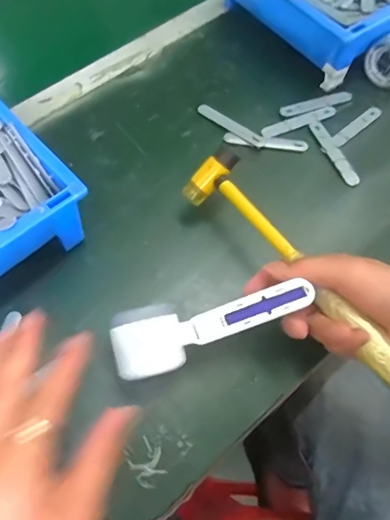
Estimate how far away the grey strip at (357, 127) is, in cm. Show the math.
Edge pixels: (334, 143), (379, 108)
True size ≈ 6.7 cm
Size in the image = √((379 − 334)² + (143 − 108)²) = 57 px
Focal length ≈ 430 px
Distance from the camera = focal length × true size ÷ size in the image = 430 × 6.7 ÷ 57 = 50.5 cm
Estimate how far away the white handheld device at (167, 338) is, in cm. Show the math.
Edge pixels: (111, 343), (314, 300)
True size ≈ 16.6 cm
Size in the image = √((314 − 111)² + (343 − 300)²) = 208 px
Distance from the camera = focal length × true size ÷ size in the image = 430 × 16.6 ÷ 208 = 34.3 cm
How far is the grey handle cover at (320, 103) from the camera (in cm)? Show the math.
Edge pixels: (279, 114), (351, 95)
True size ≈ 9.2 cm
Size in the image = √((351 − 279)² + (114 − 95)²) = 74 px
Distance from the camera = focal length × true size ÷ size in the image = 430 × 9.2 ÷ 74 = 53.5 cm
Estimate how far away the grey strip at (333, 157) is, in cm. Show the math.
Edge pixels: (312, 122), (356, 186)
True size ≈ 8.9 cm
Size in the image = √((356 − 312)² + (186 − 122)²) = 78 px
Distance from the camera = focal length × true size ÷ size in the image = 430 × 8.9 ÷ 78 = 49.1 cm
